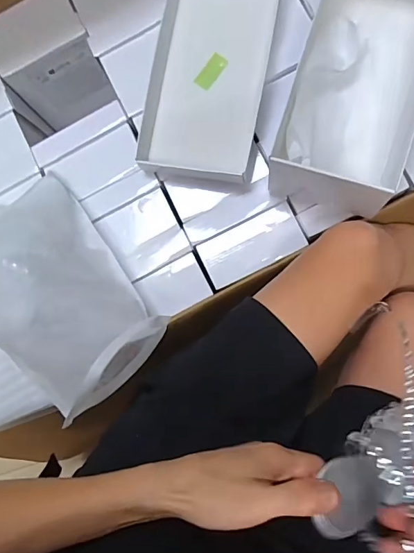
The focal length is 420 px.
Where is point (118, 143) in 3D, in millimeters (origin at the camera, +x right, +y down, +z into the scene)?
(-120, -180, 581)

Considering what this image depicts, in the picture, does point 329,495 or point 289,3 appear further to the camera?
point 289,3

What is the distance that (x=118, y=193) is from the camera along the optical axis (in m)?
0.582

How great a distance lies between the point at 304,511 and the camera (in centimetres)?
26.7

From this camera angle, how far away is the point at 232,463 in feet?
1.008

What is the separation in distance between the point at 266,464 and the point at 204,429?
5.42 inches

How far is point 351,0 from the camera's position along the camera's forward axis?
1.797 feet

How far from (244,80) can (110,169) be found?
0.719 ft

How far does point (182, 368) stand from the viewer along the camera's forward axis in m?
0.467

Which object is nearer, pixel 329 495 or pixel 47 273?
pixel 329 495

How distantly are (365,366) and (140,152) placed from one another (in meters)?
0.391

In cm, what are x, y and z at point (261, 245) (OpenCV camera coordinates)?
(7.6, -4.2, 57.3)

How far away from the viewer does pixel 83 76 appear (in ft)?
2.306

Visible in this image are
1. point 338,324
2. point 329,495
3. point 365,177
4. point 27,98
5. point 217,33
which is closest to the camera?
point 329,495

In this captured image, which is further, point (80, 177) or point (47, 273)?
point (80, 177)

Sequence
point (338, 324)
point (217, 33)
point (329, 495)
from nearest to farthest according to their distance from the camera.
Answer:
point (329, 495) < point (338, 324) < point (217, 33)

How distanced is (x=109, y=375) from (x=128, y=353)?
3.7cm

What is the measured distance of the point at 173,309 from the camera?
0.568 m

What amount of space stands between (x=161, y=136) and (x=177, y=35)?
14.3 cm

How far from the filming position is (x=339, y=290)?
0.427 m

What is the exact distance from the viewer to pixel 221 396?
1.471ft

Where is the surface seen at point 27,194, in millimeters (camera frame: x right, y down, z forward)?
(-240, -108, 570)

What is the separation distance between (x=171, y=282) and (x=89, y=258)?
112 millimetres
